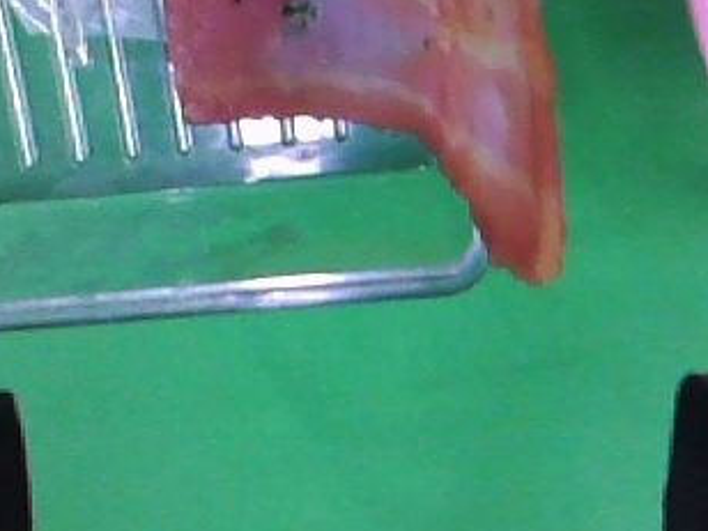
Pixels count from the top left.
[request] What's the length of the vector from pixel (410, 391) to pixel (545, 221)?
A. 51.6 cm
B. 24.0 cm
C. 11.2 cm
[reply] C.
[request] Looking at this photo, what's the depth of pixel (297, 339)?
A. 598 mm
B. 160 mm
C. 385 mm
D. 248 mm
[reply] D.
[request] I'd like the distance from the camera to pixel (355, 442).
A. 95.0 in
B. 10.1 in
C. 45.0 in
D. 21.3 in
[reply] B.
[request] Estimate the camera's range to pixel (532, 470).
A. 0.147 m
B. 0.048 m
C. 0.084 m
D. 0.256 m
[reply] D.
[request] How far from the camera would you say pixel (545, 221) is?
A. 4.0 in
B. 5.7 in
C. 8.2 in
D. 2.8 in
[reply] B.
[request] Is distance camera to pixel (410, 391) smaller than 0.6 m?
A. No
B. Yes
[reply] B.
